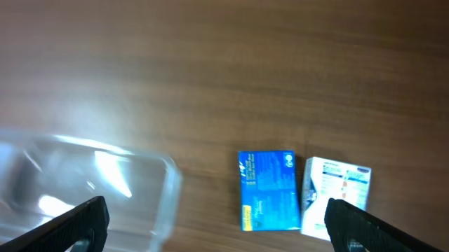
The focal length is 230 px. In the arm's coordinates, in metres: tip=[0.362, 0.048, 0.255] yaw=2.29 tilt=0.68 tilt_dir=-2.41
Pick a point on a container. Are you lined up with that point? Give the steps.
Container: at (61, 170)
Spot straight below the gripper: (224, 191)
Offset right in the image ≈ -0.275 m
Offset up in the image ≈ 0.031 m
Image right, in the arm's axes = (cos(yaw), sin(yaw)) = (cos(2.29), sin(2.29)) = (-0.659, 0.752)
Image up, in the arm's axes = (-sin(yaw), cos(yaw)) = (-0.752, -0.659)
Move = offset right × image right + offset up × image up = -0.275 × (-0.659, 0.752) + 0.031 × (-0.752, -0.659) = (0.158, -0.227) m
Goal = tip + move = (0.362, 0.048) + (0.158, -0.227) = (0.520, -0.179) m
Length of the move = √(0.158² + (-0.227)²) = 0.277 m
Lined up (within 0.02 m)? 0.277 ≥ 0.02, so no
